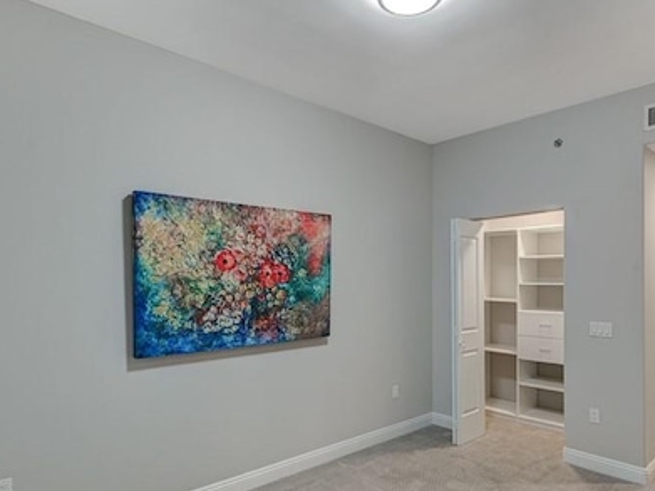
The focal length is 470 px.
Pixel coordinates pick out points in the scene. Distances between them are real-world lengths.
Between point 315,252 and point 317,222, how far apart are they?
236 millimetres

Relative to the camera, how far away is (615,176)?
350 cm

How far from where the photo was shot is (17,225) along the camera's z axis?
249 centimetres

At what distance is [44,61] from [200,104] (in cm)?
87

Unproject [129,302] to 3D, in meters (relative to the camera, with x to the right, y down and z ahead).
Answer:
(-1.14, 0.34, 2.80)

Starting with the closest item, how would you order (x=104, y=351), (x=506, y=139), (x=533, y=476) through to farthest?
(x=104, y=351), (x=533, y=476), (x=506, y=139)

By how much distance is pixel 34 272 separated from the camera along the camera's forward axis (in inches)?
99.0

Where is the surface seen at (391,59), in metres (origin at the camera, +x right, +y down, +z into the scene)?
(0.41, -1.16, 3.08)

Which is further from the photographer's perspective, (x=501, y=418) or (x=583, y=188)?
(x=501, y=418)

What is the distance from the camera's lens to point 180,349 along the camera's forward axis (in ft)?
9.53

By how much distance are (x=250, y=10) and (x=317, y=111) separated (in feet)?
4.38

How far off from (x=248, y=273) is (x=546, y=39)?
2.31m

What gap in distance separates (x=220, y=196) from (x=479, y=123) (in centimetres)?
239

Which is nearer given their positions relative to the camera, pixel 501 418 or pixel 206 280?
pixel 206 280

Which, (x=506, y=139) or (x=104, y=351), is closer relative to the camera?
(x=104, y=351)

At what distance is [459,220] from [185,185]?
2436 millimetres

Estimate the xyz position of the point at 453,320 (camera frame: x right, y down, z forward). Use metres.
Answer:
(1.16, 0.70, 4.25)

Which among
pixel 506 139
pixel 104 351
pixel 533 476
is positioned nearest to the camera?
pixel 104 351

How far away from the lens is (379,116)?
4137 mm

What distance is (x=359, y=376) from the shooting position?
159 inches

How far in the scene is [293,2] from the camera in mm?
2513

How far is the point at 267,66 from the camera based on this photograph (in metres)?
3.24

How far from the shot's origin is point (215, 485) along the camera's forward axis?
10.1ft
